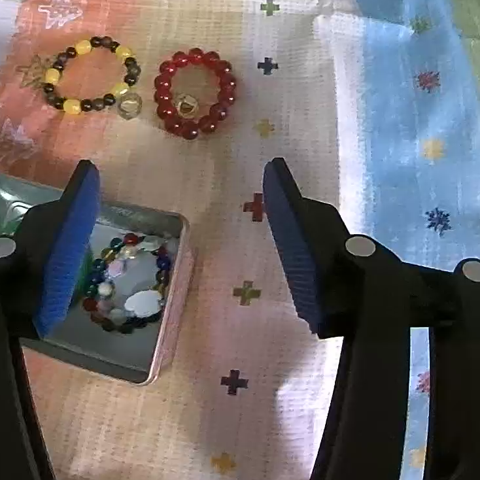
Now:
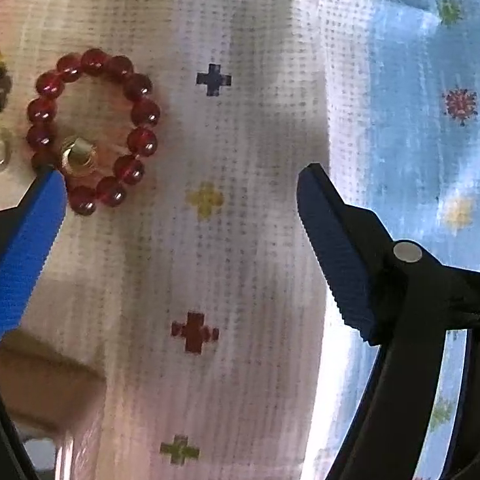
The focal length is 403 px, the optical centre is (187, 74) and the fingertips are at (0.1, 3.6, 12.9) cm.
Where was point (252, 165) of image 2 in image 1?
[292, 109]
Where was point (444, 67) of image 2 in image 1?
[416, 59]
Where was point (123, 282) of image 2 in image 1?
[213, 180]
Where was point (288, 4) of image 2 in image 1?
[311, 23]
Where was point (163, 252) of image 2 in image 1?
[239, 157]
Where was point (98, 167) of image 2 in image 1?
[198, 113]
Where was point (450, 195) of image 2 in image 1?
[424, 136]
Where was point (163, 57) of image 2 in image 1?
[237, 54]
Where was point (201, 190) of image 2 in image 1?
[261, 123]
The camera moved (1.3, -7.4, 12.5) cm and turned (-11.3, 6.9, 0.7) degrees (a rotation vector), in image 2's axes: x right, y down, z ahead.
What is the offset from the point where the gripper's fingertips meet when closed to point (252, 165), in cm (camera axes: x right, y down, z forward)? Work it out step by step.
Match in image 1: (292, 109)
Lens distortion: small
Without the rotation = (292, 109) rotated by (11.3, -6.9, -0.7) degrees = (242, 28)
Shift in y = 28 - 165 = -137 px
Pixels from centre = 28 - 74 = -46 px
Depth = (focal length * move down - pixels from centre * move ahead) / shift = (403 * (-7.4) - (-46) * 12.5) / (-137) = (-2982.2 - (-575)) / (-137) = -2407.2 / (-137) = 17.6 cm
Right of the camera = (x - centre x) * depth / focal length = (252 - 187) * 17.6 / 403 = 2.8 cm
Down from the camera = (y - centre y) * depth / focal length = (165 - 74) * 17.6 / 403 = 4.0 cm
From the fingertips = (right, down, depth) - fingertips = (2.8, 4.0, 17.6) - (0.1, 3.6, 12.9) = (2.7, 0.4, 4.7) cm
Between the fingers? no
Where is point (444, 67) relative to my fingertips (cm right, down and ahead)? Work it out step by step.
Match in image 1: (416, 59)
Lens distortion: noticeable, but triangulation still works here
Without the rotation = (416, 59) rotated by (11.3, -6.9, -0.7) degrees = (360, -21)
Shift in y = -21 - 67 = -88 px
Pixels from centre = -21 - 74 = -95 px
Depth = (focal length * move down - pixels from centre * move ahead) / shift = (403 * (-7.4) - (-95) * 12.5) / (-88) = (-2982.2 - (-1187.5)) / (-88) = -1794.7 / (-88) = 20.4 cm
Right of the camera ≈ 15.2 cm
Down from the camera ≈ -0.4 cm
From the fingertips = (right, down, depth) - fingertips = (15.2, -0.4, 20.4) - (0.1, 3.6, 12.9) = (15.1, -4.0, 7.5) cm
Between the fingers? no
